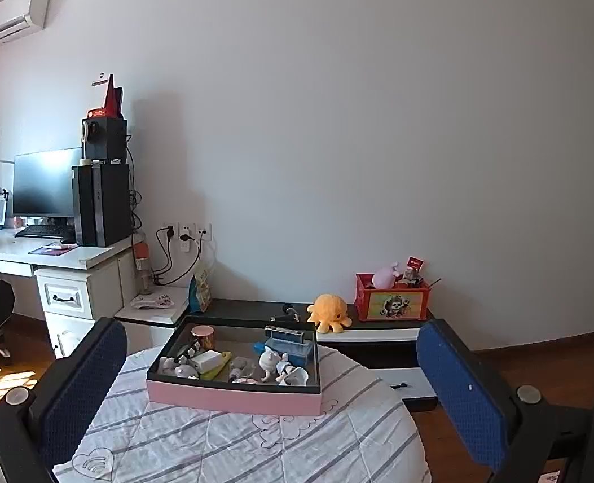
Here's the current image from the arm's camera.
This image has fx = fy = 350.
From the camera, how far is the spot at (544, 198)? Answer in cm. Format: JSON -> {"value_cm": 168}
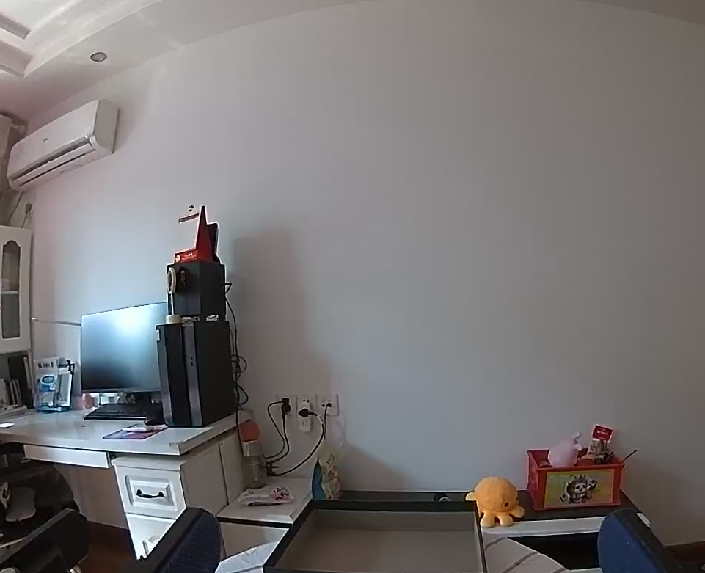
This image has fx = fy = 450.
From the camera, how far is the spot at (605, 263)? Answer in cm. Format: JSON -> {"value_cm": 158}
